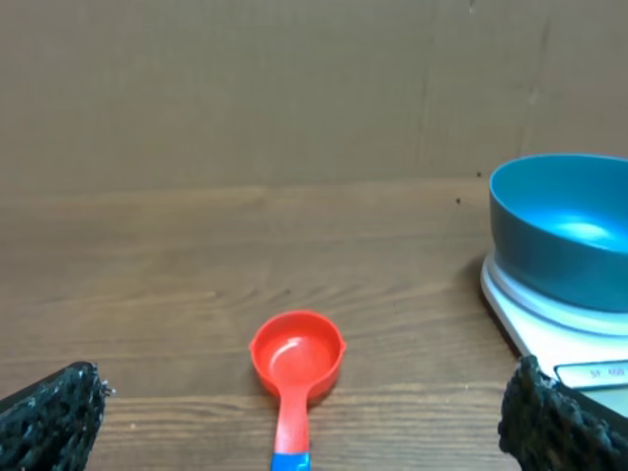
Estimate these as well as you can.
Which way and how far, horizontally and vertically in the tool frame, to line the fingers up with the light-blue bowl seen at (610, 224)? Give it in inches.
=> right: 10.7; down: 3.4
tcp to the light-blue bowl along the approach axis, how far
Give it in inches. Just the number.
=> 10.9
